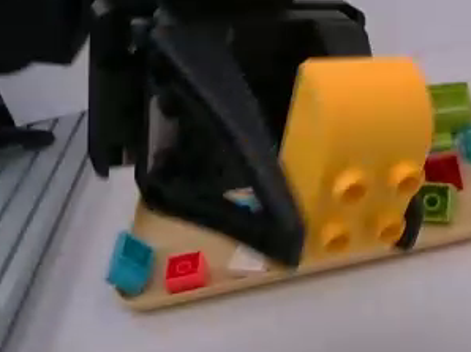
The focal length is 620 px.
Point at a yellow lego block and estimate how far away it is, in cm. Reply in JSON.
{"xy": [356, 146], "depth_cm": 14.3}
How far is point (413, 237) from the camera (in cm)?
17.1
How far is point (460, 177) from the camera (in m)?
0.578
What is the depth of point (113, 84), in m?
0.207
